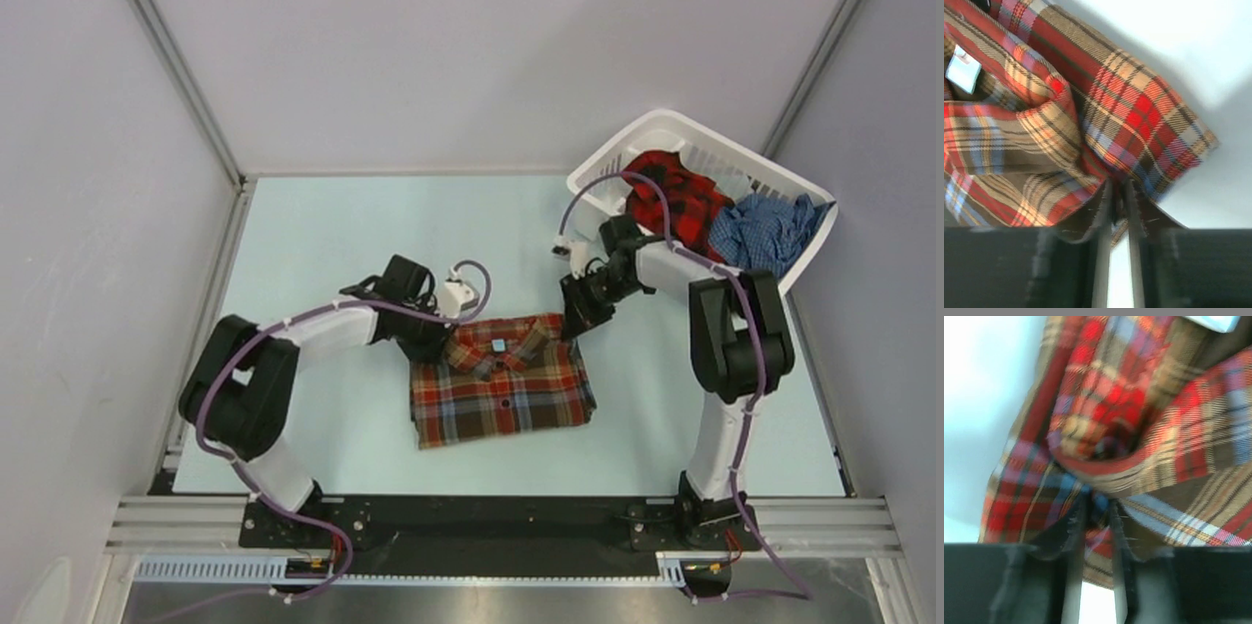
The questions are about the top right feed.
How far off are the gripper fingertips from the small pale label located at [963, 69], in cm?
13.1
